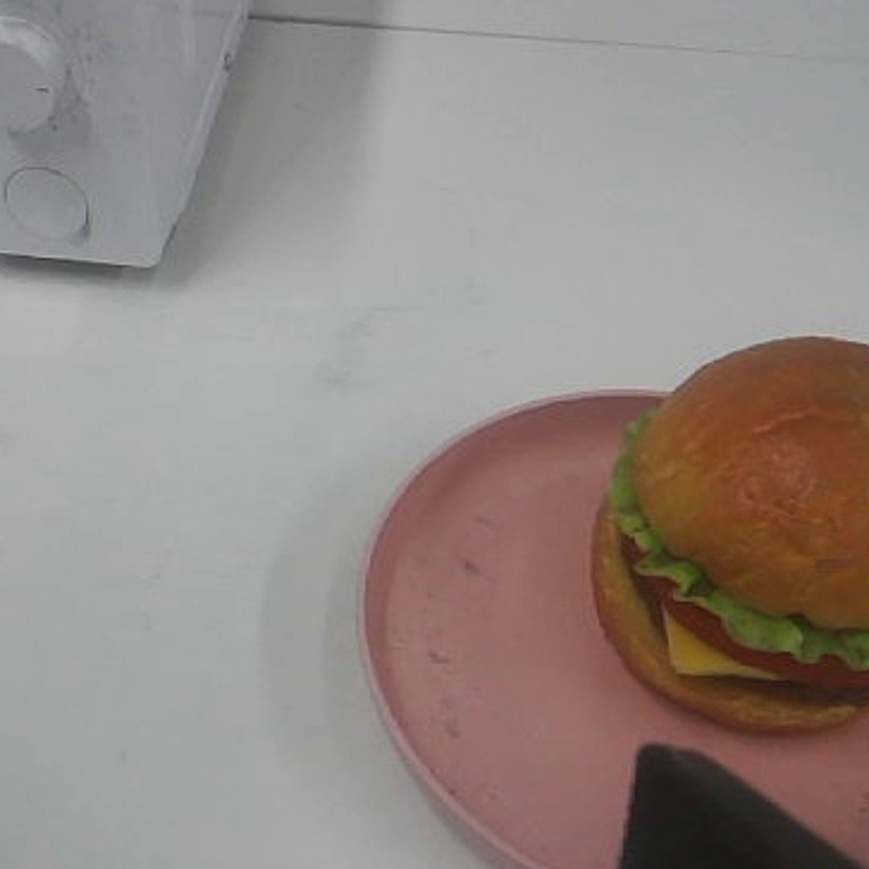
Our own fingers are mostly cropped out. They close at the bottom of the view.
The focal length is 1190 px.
[request] Is the burger seen at x=803, y=528 right of the gripper or left of it?
[reply] right
[request] What's the forward offset of the burger seen at x=803, y=528 from the fingertips along the tool axis? [cm] No need to be exact. Just the number.
[reply] 21
